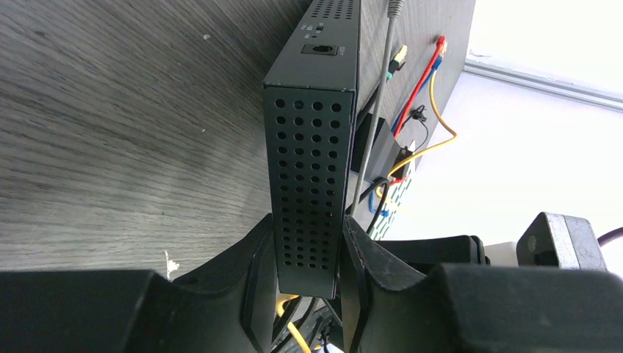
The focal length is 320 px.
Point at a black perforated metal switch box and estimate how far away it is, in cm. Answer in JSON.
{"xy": [310, 81], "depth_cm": 9.3}
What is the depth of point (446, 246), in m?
0.207
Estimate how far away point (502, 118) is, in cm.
87.6
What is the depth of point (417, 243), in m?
0.216
